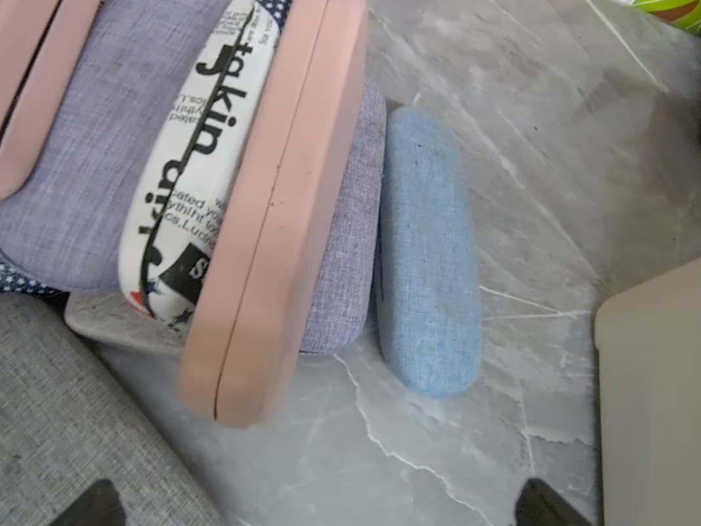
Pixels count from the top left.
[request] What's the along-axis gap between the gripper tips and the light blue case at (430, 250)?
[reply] around 0.152 meters
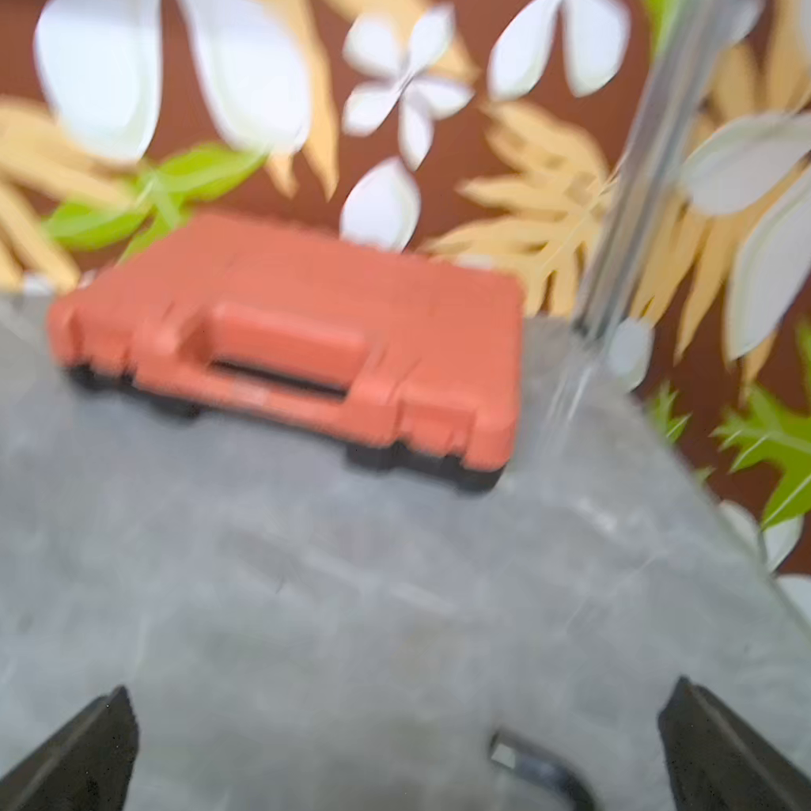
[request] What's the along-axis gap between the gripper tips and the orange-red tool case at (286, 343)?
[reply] around 0.227 meters
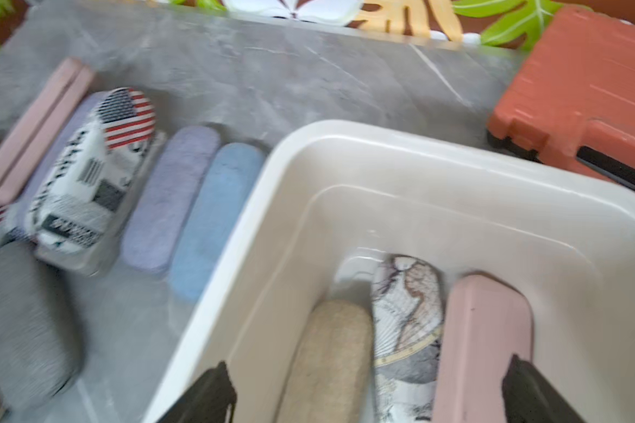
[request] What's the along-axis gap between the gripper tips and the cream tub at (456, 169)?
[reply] around 0.135 meters
